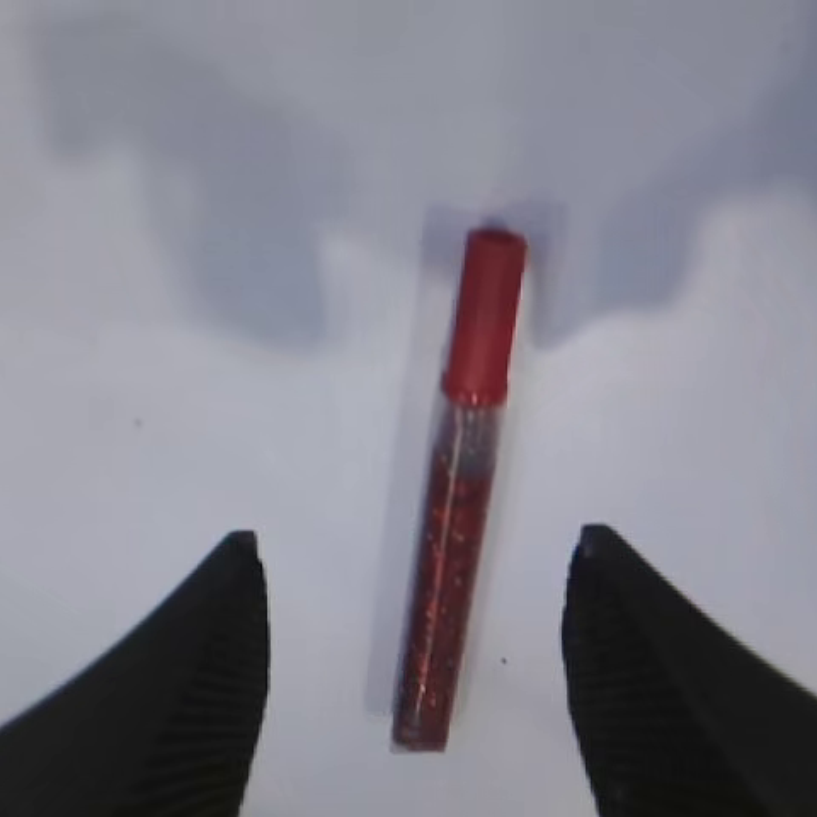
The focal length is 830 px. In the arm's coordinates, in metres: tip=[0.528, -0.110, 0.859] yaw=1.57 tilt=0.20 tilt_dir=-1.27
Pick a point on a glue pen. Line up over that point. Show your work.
Glue pen: pixel (458, 492)
Spot straight below the gripper: (454, 390)
Error right in the image ~ 0.002 m
Error up in the image ~ -0.024 m
Image right, in the arm's axes = (cos(yaw), sin(yaw)) = (cos(1.57), sin(1.57)) = (0.001, 1.000)
Image up, in the arm's axes = (-sin(yaw), cos(yaw)) = (-1.000, 0.001)
Move = error right * image right + error up * image up = 0.002 * (0.001, 1.000) + (-0.024) * (-1.000, 0.001) = (0.024, 0.002) m
Goal = tip + move = (0.528, -0.110) + (0.024, 0.002) = (0.552, -0.108) m
Length of the move = sqrt(0.024**2 + 0.002**2) = 0.024 m
Lined up to begin with (within 0.02 m)? 0.024 >= 0.02, so no
